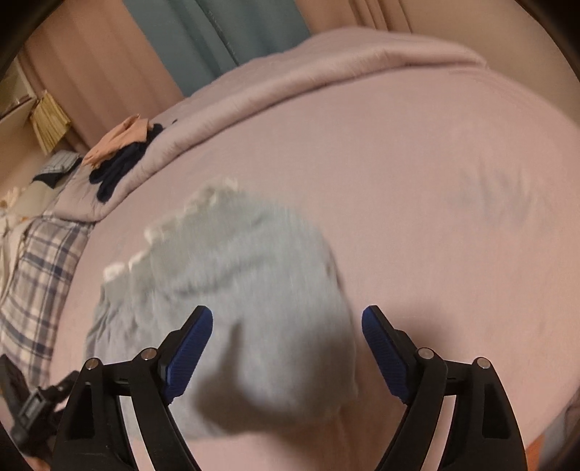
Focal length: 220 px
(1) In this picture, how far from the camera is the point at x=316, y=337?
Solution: 15.2 centimetres from the camera.
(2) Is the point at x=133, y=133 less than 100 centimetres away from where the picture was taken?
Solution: yes
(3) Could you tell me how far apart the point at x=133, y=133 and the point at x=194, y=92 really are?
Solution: Looks like 70.4 centimetres.
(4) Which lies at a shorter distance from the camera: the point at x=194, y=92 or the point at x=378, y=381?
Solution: The point at x=378, y=381, by the look of it.
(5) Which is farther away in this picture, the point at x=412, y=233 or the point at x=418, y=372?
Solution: That's the point at x=412, y=233.
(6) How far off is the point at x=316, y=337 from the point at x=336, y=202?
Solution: Roughly 13.7 centimetres in a straight line.
